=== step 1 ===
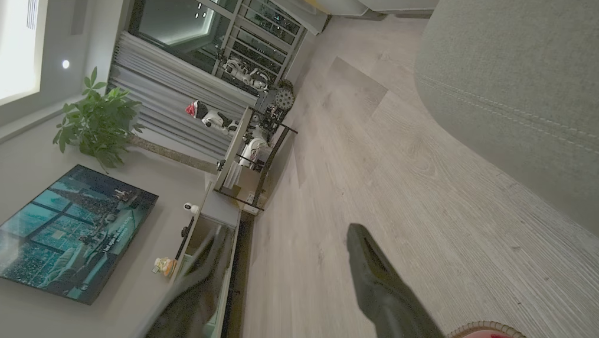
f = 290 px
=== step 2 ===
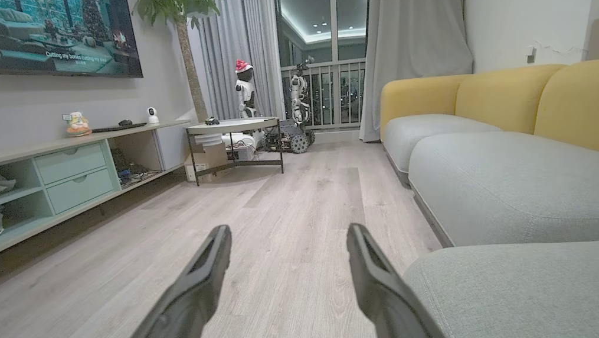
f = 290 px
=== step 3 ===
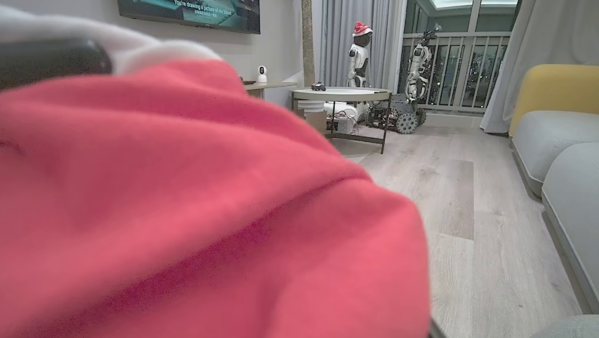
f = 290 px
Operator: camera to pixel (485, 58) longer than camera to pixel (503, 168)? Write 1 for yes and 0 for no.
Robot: 1
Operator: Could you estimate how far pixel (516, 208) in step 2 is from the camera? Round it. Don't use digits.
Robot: seventy-one centimetres
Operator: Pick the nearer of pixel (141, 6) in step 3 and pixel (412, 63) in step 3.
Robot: pixel (141, 6) in step 3
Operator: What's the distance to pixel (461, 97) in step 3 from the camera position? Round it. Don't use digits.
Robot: three hundred fifty-seven centimetres
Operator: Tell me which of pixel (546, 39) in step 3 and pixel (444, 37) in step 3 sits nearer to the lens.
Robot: pixel (546, 39) in step 3
